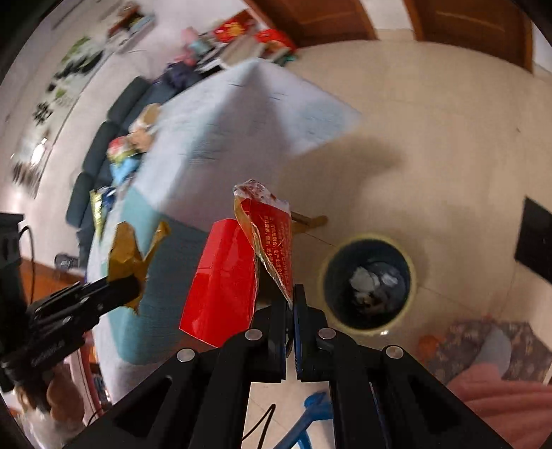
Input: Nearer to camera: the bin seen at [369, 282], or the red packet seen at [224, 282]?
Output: The red packet
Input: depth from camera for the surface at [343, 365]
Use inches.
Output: Roughly 2.3 in
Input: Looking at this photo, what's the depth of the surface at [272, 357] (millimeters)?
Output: Roughly 71 mm
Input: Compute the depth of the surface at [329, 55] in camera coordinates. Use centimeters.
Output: Roughly 121.1 cm
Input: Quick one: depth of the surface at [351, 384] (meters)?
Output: Roughly 0.049 m
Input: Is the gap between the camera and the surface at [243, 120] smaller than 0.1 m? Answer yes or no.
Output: No
